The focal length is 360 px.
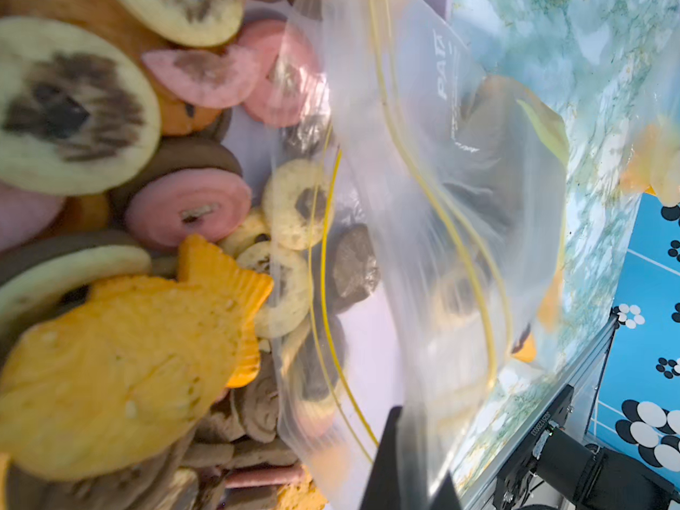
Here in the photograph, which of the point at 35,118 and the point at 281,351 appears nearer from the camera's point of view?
the point at 35,118

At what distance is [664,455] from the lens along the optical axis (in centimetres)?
63.3

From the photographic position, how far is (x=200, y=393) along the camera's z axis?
0.293 ft

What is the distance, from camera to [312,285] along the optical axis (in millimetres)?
143

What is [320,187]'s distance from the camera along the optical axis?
0.14m

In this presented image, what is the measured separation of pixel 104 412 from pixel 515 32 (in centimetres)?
23.6

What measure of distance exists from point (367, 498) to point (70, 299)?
0.248ft

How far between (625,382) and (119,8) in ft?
2.92

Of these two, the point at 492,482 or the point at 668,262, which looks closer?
the point at 492,482

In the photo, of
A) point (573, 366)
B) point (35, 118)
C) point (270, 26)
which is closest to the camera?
point (35, 118)

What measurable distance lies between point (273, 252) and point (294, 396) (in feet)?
0.17

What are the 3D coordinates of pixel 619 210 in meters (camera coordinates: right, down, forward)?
(0.387, -0.056, 0.443)

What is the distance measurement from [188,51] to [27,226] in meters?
0.05

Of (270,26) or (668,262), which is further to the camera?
(668,262)

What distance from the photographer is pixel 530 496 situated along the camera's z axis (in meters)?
0.47

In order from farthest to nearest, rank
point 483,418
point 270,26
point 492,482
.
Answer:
point 492,482
point 483,418
point 270,26

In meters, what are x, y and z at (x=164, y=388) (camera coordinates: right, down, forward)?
(-0.035, 0.025, 0.084)

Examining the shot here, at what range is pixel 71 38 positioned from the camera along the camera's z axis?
76mm

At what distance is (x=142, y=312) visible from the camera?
8.9cm

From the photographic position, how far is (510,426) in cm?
40.8

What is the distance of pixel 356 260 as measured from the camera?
0.511 feet

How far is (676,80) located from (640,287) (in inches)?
15.92

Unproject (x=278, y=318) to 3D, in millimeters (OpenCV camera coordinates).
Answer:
(-19, 19, 131)
